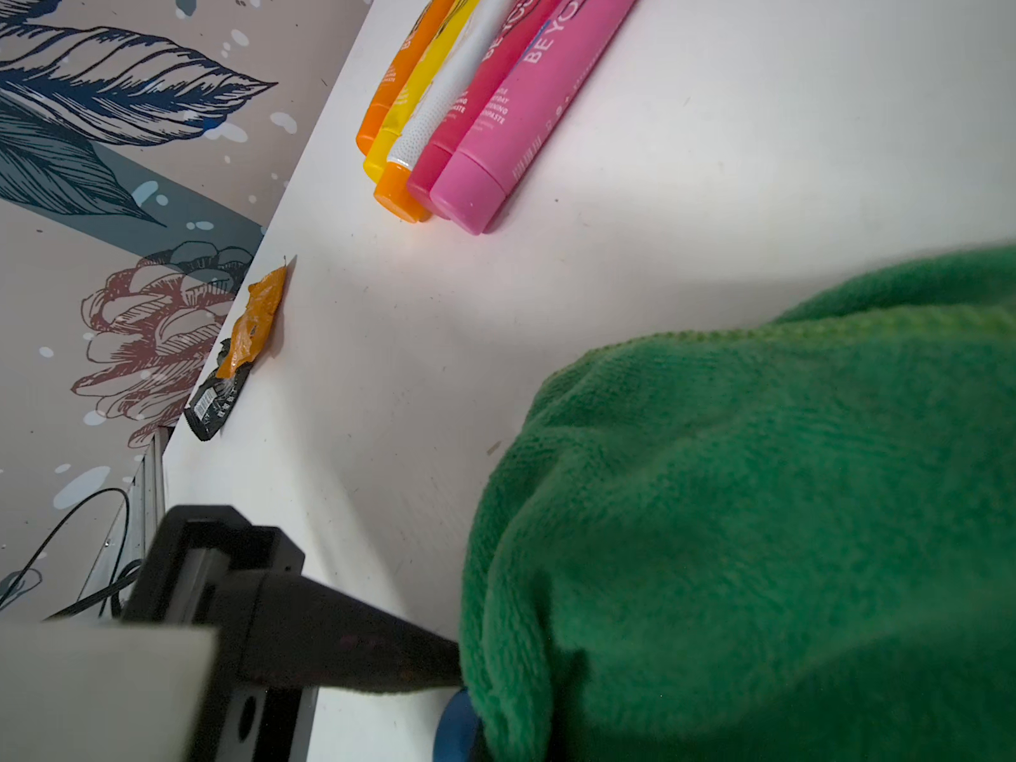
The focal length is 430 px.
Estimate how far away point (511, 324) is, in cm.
17.6
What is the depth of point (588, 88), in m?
0.19
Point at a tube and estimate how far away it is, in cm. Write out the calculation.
Location: (521, 115)
Endpoints: (502, 83), (558, 120)
Span in pixels = √((558 − 502)² + (120 − 83)²) = 67 px
Real span ≈ 2.9 cm
Depth = focal length × real span ÷ span in pixels = 430 × 2.9 ÷ 67 = 18.6 cm
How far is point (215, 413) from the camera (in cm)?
37.3
